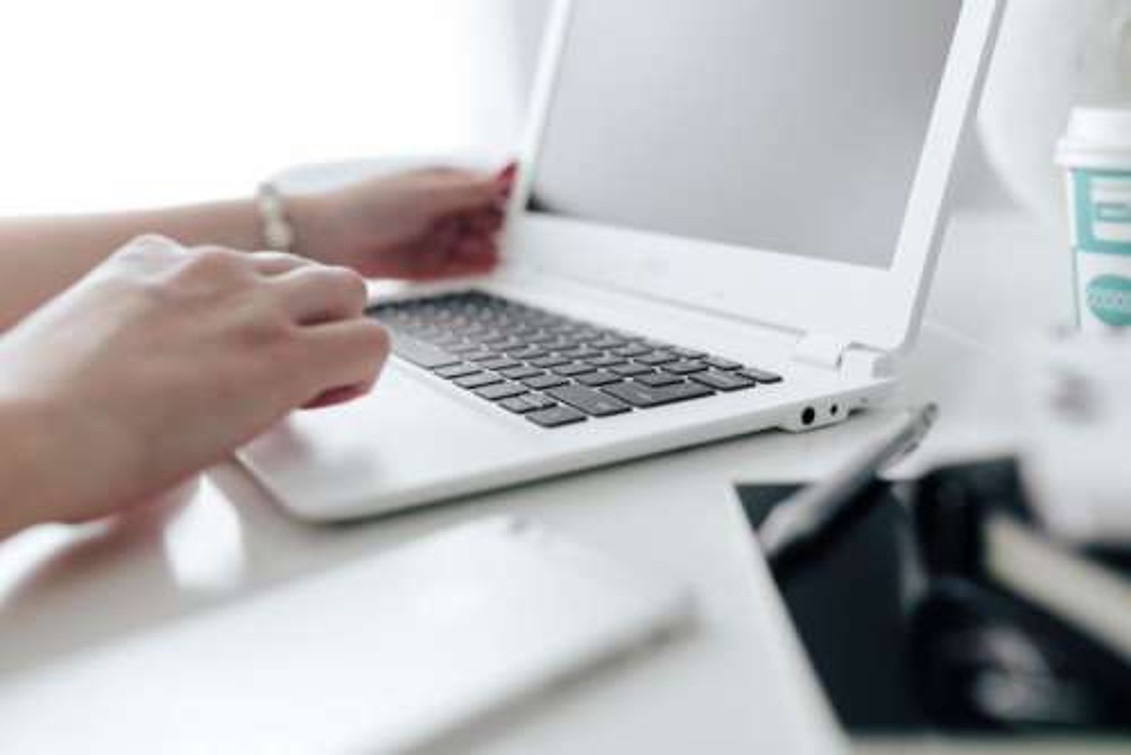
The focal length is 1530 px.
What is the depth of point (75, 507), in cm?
61.7
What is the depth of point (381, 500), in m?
0.625
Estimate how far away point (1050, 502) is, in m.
0.498
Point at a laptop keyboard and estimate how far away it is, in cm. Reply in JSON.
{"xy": [555, 360], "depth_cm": 78.8}
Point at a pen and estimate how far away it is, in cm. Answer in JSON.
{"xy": [840, 491], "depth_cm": 59.9}
